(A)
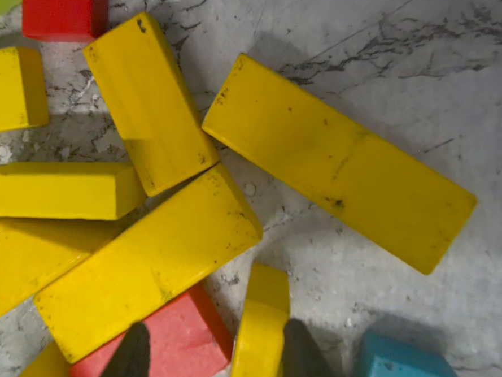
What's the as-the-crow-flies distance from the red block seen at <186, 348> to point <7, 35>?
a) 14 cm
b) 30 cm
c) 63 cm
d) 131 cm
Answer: a)
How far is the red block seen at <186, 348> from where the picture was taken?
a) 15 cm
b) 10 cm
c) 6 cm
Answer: a)
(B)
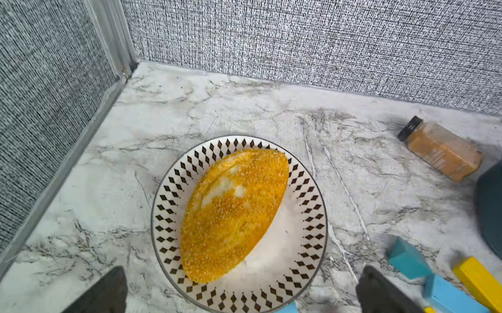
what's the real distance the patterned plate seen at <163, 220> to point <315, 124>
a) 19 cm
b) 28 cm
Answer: b)
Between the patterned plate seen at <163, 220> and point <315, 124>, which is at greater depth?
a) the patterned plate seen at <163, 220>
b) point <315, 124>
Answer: b)
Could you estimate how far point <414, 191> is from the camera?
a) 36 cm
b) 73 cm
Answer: a)
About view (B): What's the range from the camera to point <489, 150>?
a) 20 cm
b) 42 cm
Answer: b)
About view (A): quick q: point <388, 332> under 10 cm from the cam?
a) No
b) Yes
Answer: a)
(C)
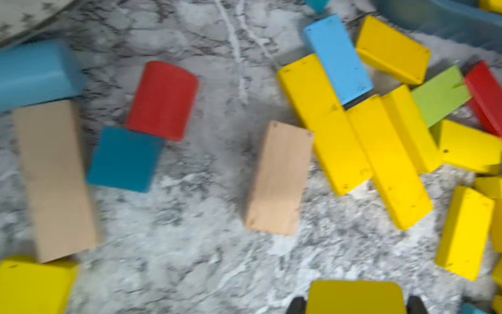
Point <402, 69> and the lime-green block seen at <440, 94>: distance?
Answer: 4 cm
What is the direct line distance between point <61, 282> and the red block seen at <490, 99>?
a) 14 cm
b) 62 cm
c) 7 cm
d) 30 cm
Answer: d)
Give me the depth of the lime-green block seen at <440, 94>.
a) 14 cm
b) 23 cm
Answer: b)
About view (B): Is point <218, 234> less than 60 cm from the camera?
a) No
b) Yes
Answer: b)
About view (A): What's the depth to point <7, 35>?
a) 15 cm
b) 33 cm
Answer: a)
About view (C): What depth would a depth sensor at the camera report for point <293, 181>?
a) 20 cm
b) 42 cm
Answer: a)
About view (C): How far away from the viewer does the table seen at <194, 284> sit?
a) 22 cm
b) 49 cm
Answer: a)
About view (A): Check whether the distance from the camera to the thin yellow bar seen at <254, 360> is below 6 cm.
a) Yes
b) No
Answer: b)
